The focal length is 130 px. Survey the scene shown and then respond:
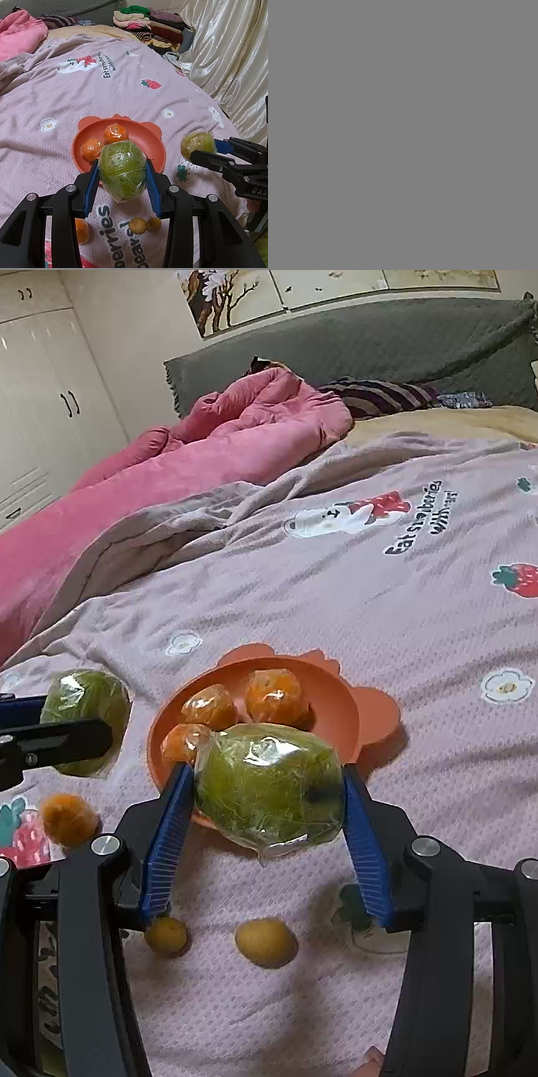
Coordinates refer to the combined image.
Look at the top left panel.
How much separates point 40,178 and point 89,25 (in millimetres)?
1721

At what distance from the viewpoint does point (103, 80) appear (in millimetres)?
354

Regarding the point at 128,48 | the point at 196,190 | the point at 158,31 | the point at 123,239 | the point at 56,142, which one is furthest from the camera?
the point at 158,31

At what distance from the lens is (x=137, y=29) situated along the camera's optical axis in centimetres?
122.0

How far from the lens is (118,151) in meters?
0.106

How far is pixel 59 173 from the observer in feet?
0.578

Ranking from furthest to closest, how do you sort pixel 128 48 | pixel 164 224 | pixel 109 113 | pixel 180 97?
pixel 128 48 → pixel 180 97 → pixel 109 113 → pixel 164 224

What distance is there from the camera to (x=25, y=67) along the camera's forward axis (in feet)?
0.979

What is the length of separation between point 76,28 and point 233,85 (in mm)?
1769

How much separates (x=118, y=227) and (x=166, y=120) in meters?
0.245

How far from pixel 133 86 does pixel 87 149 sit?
0.249 metres

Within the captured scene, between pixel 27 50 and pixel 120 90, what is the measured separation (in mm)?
456

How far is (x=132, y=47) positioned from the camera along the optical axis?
67.9 centimetres

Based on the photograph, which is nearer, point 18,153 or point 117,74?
point 18,153

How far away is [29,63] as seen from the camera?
307 mm

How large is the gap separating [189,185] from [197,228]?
0.088m

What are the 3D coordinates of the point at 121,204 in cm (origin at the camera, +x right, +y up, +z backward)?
(-1.7, -10.6, -18.2)

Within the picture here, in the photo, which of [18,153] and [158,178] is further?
[18,153]

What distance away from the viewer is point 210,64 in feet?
3.824

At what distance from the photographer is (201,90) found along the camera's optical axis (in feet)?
1.818

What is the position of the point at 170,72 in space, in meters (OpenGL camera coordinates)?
(0.164, 0.268, -0.537)

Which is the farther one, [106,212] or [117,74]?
[117,74]

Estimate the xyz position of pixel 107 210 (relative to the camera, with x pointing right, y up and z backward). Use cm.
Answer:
(-3.6, -11.2, -17.0)
